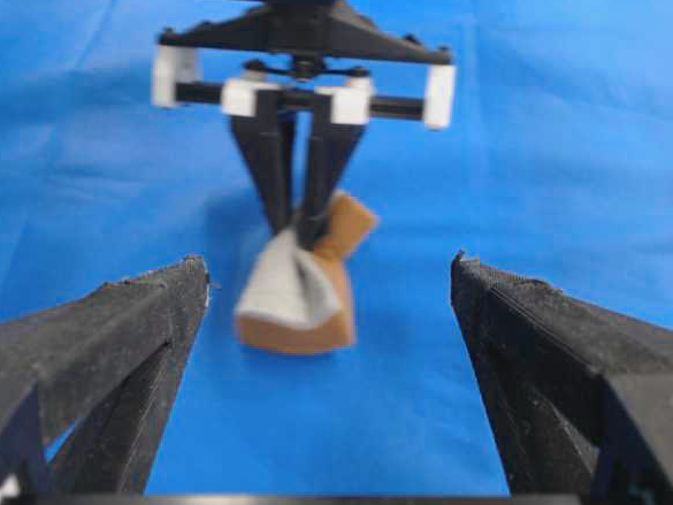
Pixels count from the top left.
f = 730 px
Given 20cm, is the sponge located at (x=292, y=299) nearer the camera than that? No.
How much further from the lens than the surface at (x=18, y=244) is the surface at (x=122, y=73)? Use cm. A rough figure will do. 8cm.
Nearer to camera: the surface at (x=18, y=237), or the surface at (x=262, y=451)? The surface at (x=262, y=451).
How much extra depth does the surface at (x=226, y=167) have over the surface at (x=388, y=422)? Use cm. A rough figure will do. 9cm.
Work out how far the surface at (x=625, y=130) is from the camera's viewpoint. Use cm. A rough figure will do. 46cm.
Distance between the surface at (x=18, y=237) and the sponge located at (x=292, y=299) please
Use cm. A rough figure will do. 17cm.
